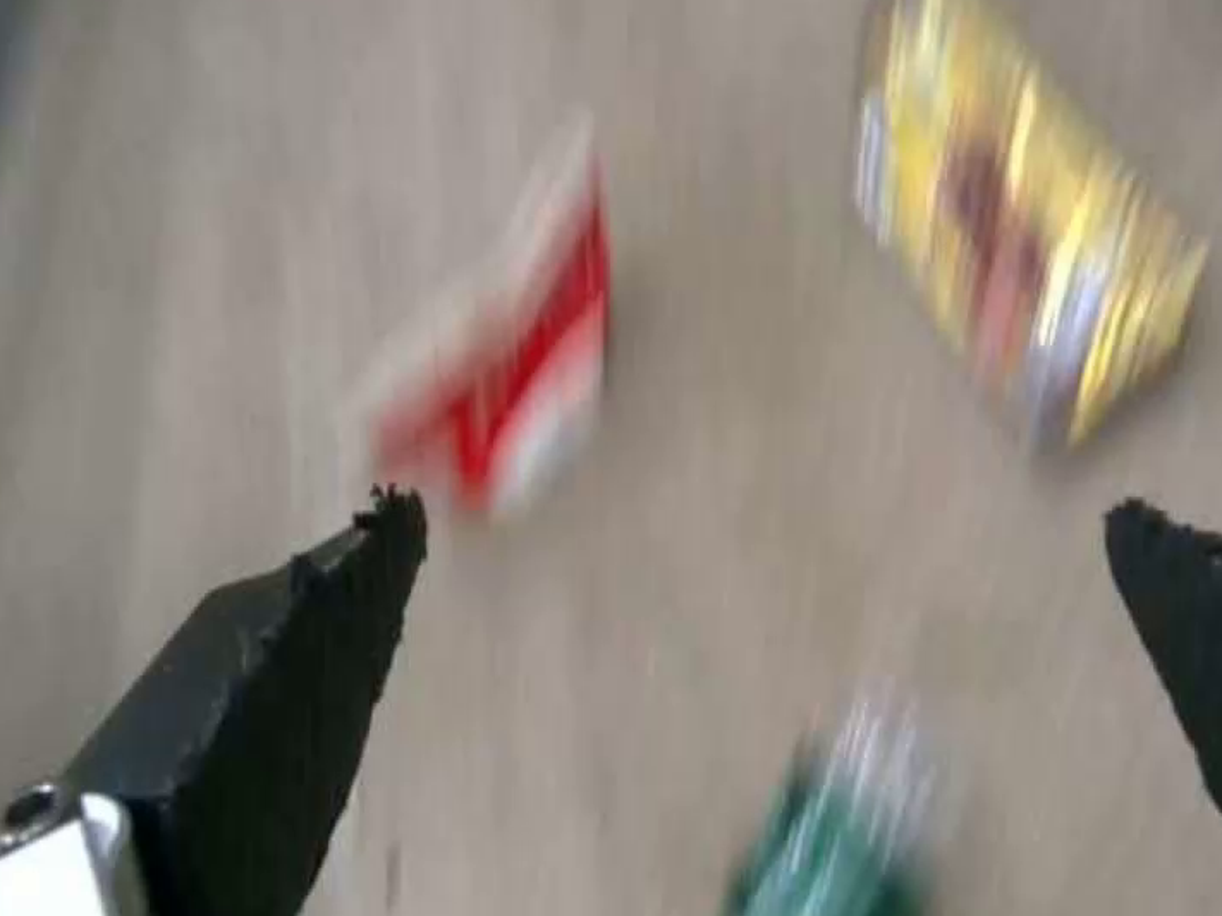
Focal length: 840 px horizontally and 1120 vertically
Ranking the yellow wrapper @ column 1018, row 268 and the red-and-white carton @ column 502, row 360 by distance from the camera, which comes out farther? the red-and-white carton
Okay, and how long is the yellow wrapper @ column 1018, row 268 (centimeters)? approximately 19.3 cm
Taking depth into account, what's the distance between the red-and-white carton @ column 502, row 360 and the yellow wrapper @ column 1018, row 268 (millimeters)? approximately 256 mm
